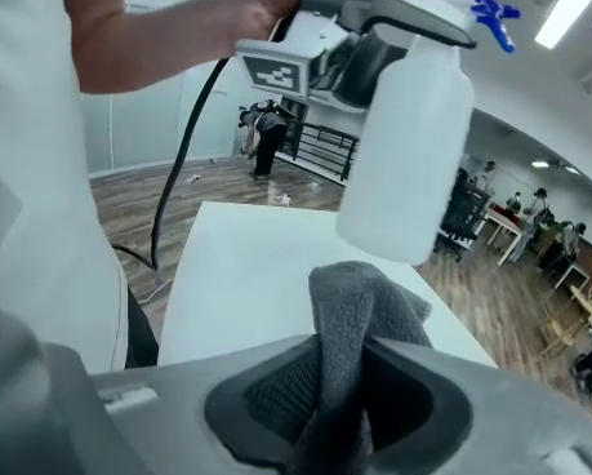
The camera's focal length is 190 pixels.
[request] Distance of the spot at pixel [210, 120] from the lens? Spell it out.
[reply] eleven feet
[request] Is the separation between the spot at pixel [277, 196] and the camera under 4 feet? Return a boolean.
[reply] false
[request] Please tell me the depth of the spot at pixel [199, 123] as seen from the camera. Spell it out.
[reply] ten feet
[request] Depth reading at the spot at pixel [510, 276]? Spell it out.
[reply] six feet
